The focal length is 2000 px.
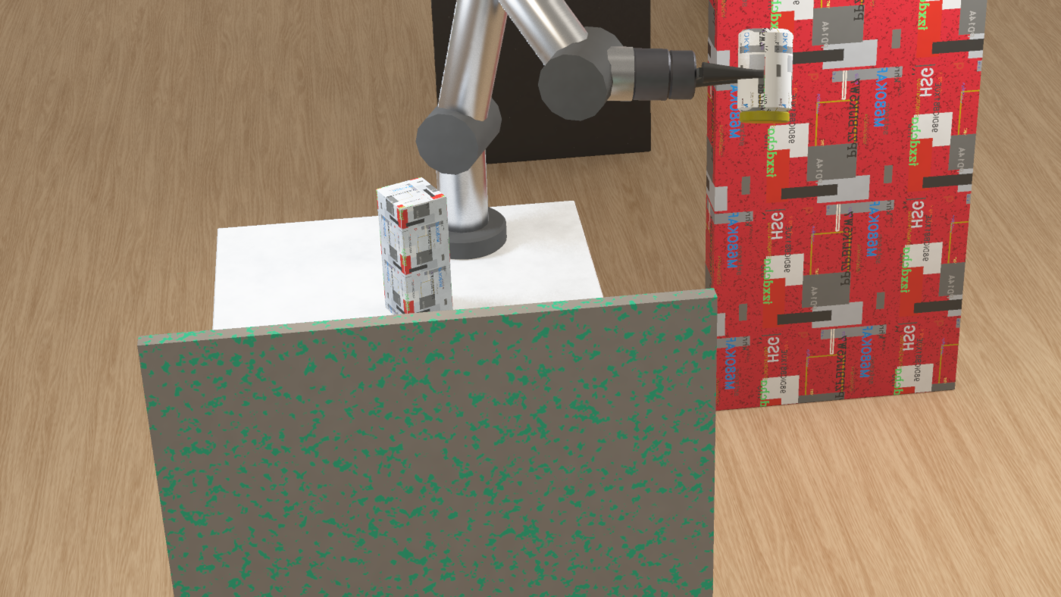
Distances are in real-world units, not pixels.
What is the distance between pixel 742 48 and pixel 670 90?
4.78 inches

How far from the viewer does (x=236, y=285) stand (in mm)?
3089

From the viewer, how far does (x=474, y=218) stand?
3137 millimetres

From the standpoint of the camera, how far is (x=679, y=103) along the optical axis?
5.63 metres

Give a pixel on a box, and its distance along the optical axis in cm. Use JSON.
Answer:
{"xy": [414, 248], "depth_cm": 289.6}

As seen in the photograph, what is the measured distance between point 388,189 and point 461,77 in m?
0.22

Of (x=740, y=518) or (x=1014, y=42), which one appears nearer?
(x=740, y=518)

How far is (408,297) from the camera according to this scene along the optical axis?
2927mm

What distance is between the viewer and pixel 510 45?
5.16 meters

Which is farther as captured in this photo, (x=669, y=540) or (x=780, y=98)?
(x=780, y=98)

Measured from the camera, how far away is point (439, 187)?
123.29 inches

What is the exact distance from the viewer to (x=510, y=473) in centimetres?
218.9

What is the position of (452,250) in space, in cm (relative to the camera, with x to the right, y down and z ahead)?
(-12.3, -7.5, 313.0)

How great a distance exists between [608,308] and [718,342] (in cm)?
205.1

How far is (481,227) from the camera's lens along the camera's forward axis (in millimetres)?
3152

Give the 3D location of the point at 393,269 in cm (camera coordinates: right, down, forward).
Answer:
(-20.1, -4.3, 294.0)

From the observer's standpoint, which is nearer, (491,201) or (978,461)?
(978,461)

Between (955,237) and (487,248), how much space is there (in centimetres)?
132.1
